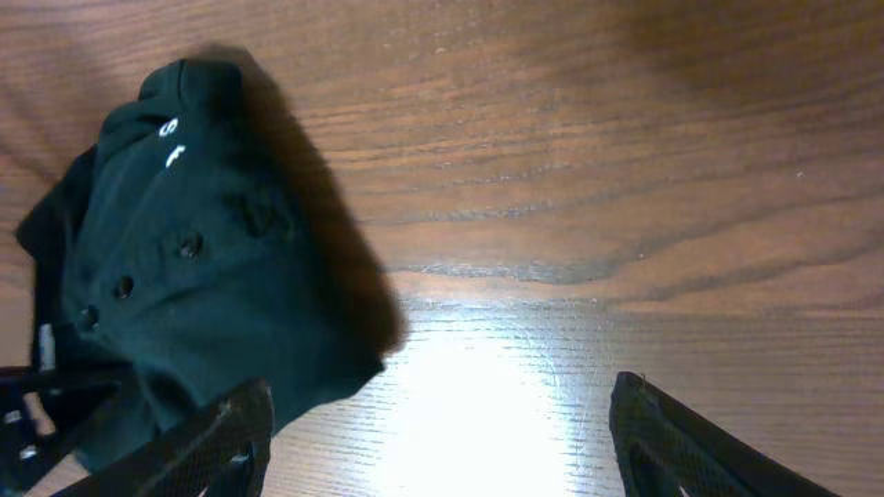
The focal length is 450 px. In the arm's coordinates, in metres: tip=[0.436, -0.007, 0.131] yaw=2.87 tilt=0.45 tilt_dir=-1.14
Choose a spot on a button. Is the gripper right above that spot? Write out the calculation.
Button: pixel (127, 283)
Going straight down, the gripper lands at: (522, 292)
Offset right in the picture ≈ -0.207 m
Offset up in the picture ≈ -0.001 m
Picture right, in the arm's axes = (cos(yaw), sin(yaw)) = (cos(2.87), sin(2.87)) = (-0.963, 0.268)
Picture up, in the arm's axes = (-sin(yaw), cos(yaw)) = (-0.268, -0.963)
Move = offset right × picture right + offset up × picture up = -0.207 × (-0.963, 0.268) + (-0.001) × (-0.268, -0.963) = (0.200, -0.055) m
New position = tip + move = (0.436, -0.007) + (0.200, -0.055) = (0.636, -0.062) m
Length of the move = √(0.200² + (-0.055)²) = 0.207 m
Lined up (within 0.02 m)? 0.207 ≥ 0.02, so no
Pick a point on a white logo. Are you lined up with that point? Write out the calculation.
White logo: pixel (167, 130)
Going straight down, the gripper lands at: (522, 292)
Offset right in the picture ≈ -0.188 m
Offset up in the picture ≈ 0.083 m
Picture right, in the arm's axes = (cos(yaw), sin(yaw)) = (cos(2.87), sin(2.87)) = (-0.963, 0.268)
Picture up, in the arm's axes = (-sin(yaw), cos(yaw)) = (-0.268, -0.963)
Move = offset right × picture right + offset up × picture up = -0.188 × (-0.963, 0.268) + 0.083 × (-0.268, -0.963) = (0.159, -0.130) m
New position = tip + move = (0.436, -0.007) + (0.159, -0.130) = (0.595, -0.137) m
Length of the move = √(0.159² + (-0.130)²) = 0.205 m
Lined up (within 0.02 m)? 0.205 ≥ 0.02, so no
